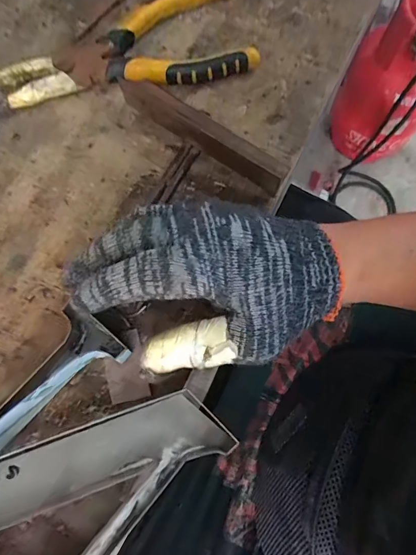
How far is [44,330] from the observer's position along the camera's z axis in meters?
0.27

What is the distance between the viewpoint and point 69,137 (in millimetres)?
302

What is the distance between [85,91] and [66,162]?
5.8 cm

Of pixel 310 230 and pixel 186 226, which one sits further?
pixel 310 230

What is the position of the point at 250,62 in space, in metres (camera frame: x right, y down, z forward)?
(0.033, -0.162, 0.302)

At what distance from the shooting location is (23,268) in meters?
0.28

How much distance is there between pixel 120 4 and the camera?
1.070 ft

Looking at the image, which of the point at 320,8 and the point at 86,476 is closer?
the point at 86,476

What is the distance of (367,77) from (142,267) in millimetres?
964

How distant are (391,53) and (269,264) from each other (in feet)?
3.03

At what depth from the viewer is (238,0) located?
1.076 feet

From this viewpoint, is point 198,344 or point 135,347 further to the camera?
point 135,347

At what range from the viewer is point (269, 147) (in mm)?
296

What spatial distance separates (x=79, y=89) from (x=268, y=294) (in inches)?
8.61

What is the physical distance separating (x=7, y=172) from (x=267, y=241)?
204 millimetres

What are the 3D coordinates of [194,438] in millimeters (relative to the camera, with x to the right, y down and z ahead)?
(-9, 105, 247)

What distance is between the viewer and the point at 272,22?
0.32 metres

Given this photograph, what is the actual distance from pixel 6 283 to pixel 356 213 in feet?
3.32

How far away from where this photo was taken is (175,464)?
0.797ft

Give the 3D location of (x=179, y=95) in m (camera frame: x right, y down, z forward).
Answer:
(-0.021, -0.137, 0.305)

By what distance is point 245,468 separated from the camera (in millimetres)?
411

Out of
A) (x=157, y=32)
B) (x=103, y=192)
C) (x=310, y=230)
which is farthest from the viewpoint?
(x=157, y=32)

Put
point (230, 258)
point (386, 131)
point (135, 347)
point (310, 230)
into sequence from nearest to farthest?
1. point (230, 258)
2. point (310, 230)
3. point (135, 347)
4. point (386, 131)
